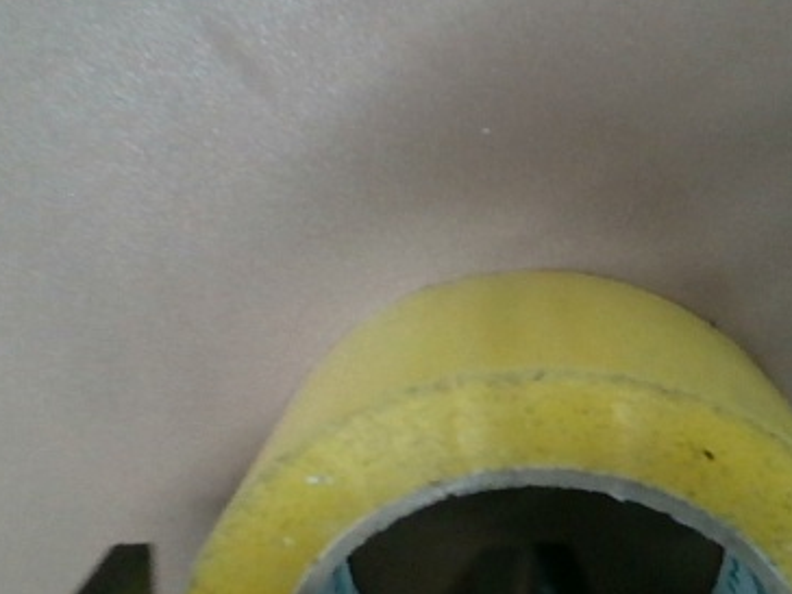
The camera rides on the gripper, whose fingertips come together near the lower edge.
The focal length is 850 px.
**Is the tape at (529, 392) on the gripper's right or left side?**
right

